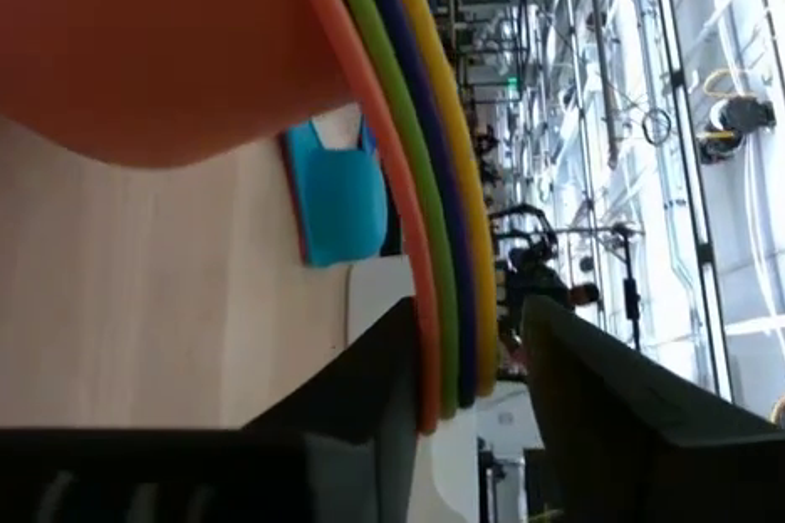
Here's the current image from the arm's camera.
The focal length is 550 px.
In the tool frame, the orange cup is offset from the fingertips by 47 mm left, 55 mm up and 24 mm back.
